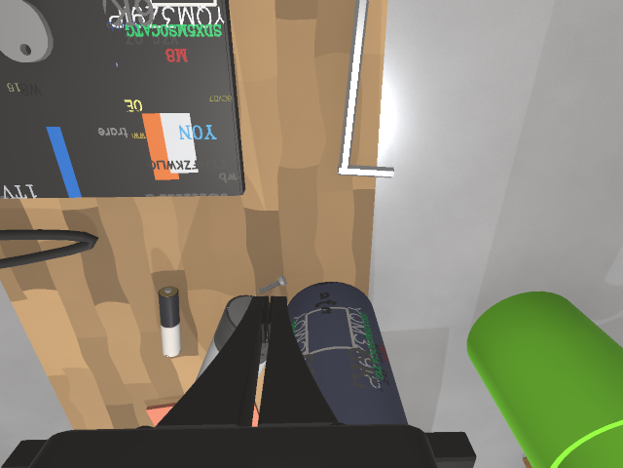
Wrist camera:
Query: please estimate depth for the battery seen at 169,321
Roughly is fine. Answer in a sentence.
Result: That's 19cm.
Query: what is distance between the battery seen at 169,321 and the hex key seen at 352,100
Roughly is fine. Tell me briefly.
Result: roughly 15cm
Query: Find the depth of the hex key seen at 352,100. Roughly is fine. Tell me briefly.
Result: 15cm, roughly.
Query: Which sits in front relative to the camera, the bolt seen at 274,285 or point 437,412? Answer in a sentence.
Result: It's the bolt seen at 274,285.
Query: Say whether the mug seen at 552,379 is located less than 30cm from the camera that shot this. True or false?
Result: true
